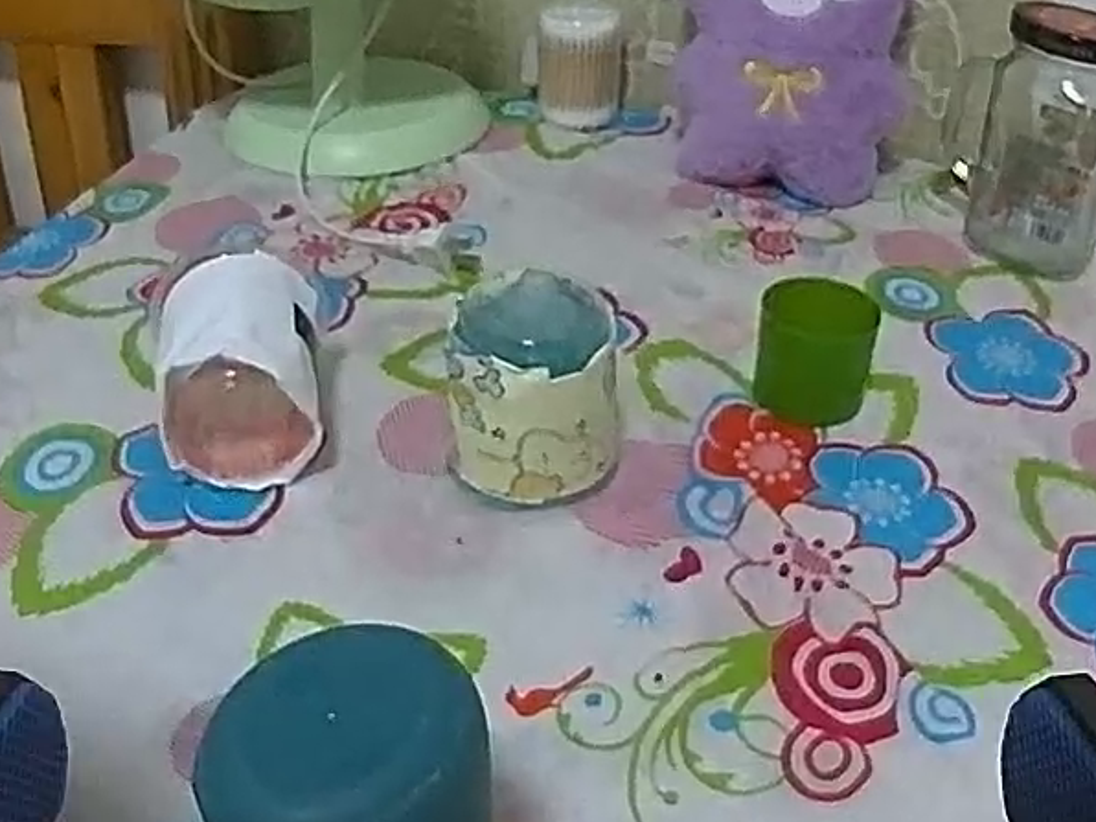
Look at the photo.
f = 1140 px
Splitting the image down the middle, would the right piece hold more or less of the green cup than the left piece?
more
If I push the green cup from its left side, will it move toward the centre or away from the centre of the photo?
away from the centre
